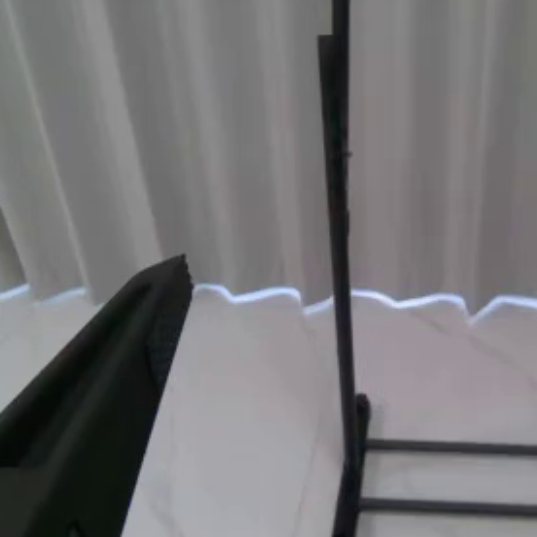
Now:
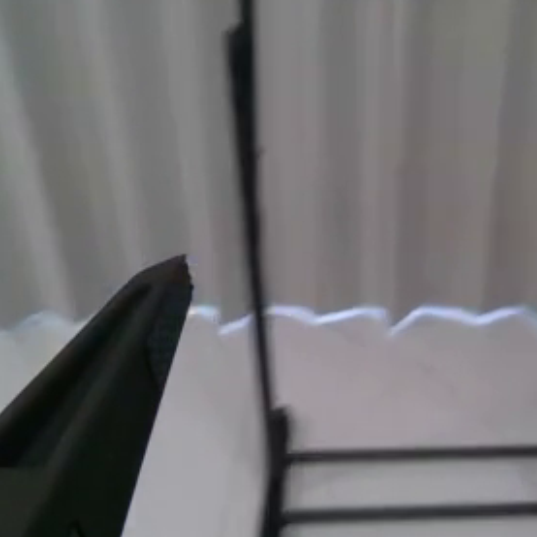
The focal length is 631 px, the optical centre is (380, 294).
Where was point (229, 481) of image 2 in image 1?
[309, 465]
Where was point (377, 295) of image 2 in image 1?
[460, 283]
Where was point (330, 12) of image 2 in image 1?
[422, 1]
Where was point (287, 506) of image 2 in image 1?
[364, 494]
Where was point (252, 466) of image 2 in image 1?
[332, 451]
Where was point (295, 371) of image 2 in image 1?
[375, 357]
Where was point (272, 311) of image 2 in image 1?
[354, 295]
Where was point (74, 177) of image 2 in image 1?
[172, 163]
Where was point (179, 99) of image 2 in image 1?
[271, 89]
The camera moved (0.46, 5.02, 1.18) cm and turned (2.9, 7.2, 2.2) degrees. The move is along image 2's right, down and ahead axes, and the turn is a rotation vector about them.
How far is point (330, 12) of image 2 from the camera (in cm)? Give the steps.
In image 1: (422, 1)
Lens distortion: small
Corrected for the turn = (422, 1) rotated by (-2.9, -7.2, -2.2) degrees = (332, 39)
Shift in y = 39 - 12 = 27 px
Pixels from centre = 39 - 294 = -255 px
Depth = (focal length · move down - pixels from centre · move ahead) / shift = (631 · 5.02 - (-255) · 1.18) / 27 = (3167.62 - (-300.9)) / 27 = 3468.52 / 27 = 128.5 cm
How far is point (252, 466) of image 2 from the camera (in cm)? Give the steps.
In image 1: (332, 451)
Lens distortion: small
Corrected for the turn = (332, 451) rotated by (-2.9, -7.2, -2.2) degrees = (257, 492)
Shift in y = 492 - 466 = 26 px
Pixels from centre = 492 - 294 = 198 px
Depth = (focal length · move down - pixels from centre · move ahead) / shift = (631 · 5.02 - 198 · 1.18) / 26 = (3167.62 - 233.64) / 26 = 2933.98 / 26 = 112.8 cm
